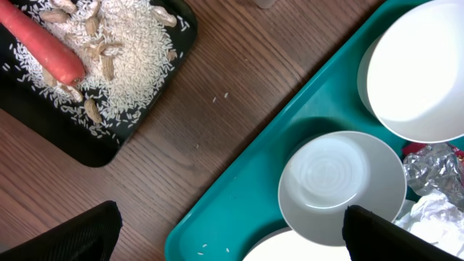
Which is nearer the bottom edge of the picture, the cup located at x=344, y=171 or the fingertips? the fingertips
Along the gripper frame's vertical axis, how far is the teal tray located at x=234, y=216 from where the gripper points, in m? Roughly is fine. down 0.15
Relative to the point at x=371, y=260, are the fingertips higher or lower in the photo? higher
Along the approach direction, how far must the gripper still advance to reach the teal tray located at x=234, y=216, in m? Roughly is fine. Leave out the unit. 0.14
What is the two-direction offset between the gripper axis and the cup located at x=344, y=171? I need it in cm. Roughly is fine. right 12 and down 8
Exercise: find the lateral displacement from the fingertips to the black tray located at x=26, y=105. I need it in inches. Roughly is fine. left 9
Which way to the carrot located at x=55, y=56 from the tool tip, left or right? left
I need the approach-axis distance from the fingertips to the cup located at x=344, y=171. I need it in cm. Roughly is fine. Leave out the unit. 15
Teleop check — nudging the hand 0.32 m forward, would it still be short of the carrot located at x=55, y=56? no
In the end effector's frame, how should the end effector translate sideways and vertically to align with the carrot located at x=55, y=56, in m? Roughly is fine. left 0.17 and up 0.04
